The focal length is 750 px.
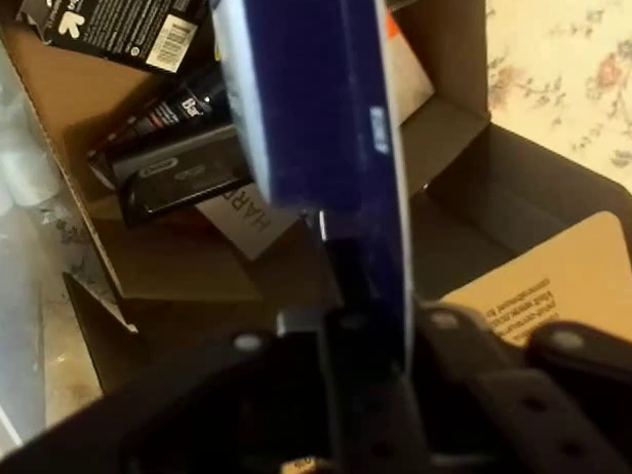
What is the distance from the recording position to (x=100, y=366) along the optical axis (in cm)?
46.2

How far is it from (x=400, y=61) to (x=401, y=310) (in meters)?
0.475

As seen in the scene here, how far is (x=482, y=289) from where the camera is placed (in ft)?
1.381

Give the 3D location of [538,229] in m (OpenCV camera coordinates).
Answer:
(0.142, -0.006, 0.510)

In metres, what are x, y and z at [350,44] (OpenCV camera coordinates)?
(0.005, -0.029, 0.114)

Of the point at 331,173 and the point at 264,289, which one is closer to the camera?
the point at 331,173

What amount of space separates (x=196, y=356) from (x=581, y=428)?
0.176 feet

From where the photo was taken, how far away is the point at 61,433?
0.096 meters

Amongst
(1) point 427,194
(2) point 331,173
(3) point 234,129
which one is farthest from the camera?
(1) point 427,194

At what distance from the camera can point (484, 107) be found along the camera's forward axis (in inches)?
21.91

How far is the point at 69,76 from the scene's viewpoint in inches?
17.92

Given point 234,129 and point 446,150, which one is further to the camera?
point 446,150

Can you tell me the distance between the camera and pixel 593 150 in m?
0.735

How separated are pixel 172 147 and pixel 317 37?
373 mm

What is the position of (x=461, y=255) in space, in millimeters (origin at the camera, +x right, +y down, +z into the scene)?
(105, 13, 573)

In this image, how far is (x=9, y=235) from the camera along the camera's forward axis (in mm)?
508

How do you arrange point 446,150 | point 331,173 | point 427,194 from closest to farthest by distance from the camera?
point 331,173 < point 446,150 < point 427,194

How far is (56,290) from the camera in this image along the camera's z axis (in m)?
0.548

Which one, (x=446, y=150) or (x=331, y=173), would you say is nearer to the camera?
(x=331, y=173)

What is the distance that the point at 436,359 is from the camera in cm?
12.2

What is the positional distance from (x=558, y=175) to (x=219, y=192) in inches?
8.61

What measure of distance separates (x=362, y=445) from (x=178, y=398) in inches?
1.09

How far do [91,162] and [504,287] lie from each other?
0.264 metres
